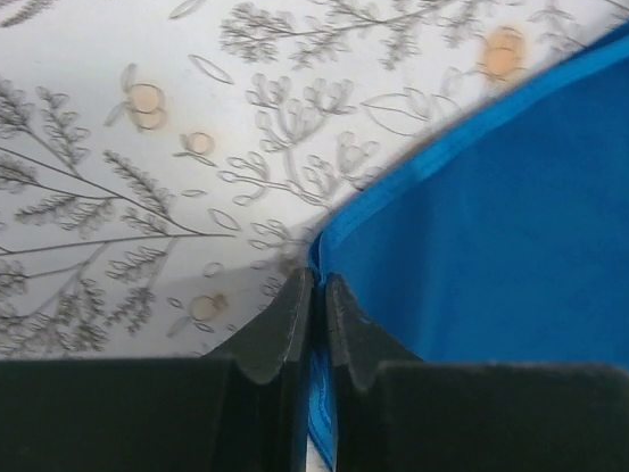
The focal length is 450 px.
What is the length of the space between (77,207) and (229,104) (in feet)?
0.18

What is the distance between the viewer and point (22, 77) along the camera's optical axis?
0.12 meters

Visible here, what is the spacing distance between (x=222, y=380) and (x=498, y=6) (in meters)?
0.17

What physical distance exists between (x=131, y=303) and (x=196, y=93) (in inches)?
2.74

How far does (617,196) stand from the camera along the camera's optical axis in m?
0.19

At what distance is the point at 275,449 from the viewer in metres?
0.07

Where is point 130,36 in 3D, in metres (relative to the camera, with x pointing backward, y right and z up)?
(-0.130, -0.054, 0.058)

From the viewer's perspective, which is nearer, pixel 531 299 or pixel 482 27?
pixel 482 27

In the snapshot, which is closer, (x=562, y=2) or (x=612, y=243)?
(x=562, y=2)

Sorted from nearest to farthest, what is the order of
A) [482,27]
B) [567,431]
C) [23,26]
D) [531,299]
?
[567,431] → [23,26] → [482,27] → [531,299]

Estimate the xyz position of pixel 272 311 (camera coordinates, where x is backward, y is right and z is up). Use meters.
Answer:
(-0.105, -0.010, -0.018)

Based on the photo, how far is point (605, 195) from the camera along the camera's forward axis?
0.19 metres

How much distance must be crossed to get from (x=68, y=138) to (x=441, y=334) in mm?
154

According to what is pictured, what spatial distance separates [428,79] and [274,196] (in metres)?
0.07

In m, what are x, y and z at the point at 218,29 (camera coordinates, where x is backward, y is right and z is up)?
(-0.136, -0.029, 0.064)

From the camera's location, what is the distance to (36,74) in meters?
0.12

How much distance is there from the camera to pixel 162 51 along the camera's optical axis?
0.13 meters

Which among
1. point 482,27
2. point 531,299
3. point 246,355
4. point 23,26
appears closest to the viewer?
point 246,355

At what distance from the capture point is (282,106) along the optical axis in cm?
14.6

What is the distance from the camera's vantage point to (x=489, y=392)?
1.24 inches

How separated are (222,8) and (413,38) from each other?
66 mm

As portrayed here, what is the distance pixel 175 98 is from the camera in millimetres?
136

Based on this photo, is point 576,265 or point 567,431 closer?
point 567,431
